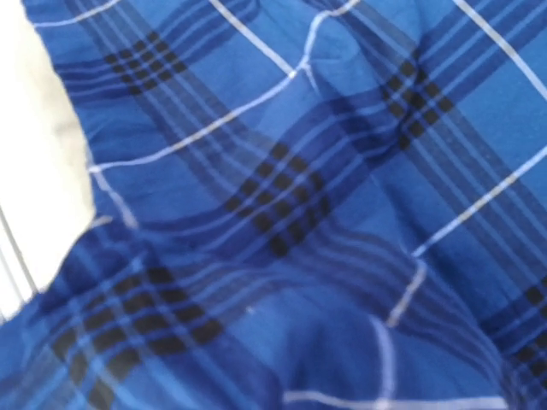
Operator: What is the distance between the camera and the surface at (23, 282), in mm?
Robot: 294
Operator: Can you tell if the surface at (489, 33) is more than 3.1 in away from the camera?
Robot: Yes
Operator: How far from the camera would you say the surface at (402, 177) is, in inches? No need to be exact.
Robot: 8
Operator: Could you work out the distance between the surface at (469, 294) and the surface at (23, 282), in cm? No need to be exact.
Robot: 29
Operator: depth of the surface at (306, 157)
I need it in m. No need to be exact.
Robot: 0.19
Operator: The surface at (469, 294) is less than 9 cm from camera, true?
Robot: No
